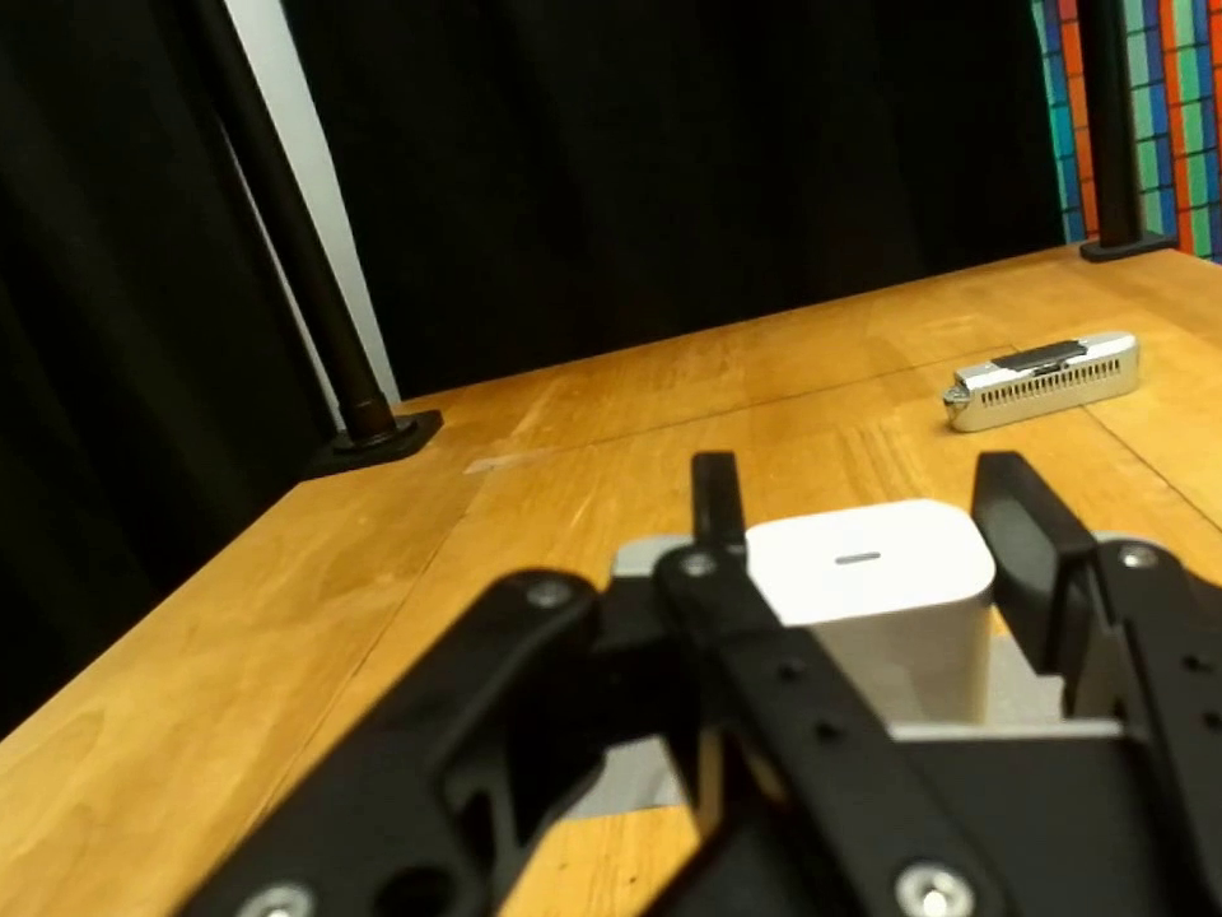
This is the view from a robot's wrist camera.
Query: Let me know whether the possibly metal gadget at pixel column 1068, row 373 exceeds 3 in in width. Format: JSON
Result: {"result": false}
